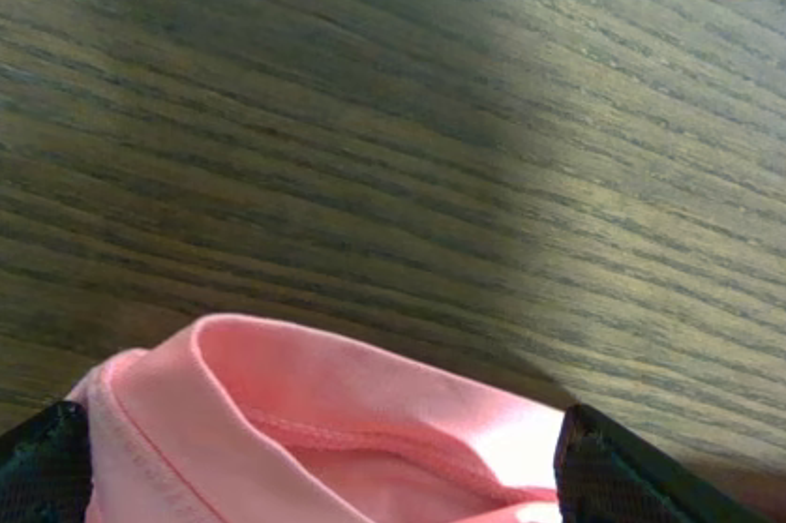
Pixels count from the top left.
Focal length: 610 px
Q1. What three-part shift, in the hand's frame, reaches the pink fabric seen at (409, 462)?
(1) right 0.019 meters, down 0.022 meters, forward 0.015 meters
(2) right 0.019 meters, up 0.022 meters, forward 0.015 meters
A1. (1) right 0.019 meters, down 0.022 meters, forward 0.015 meters

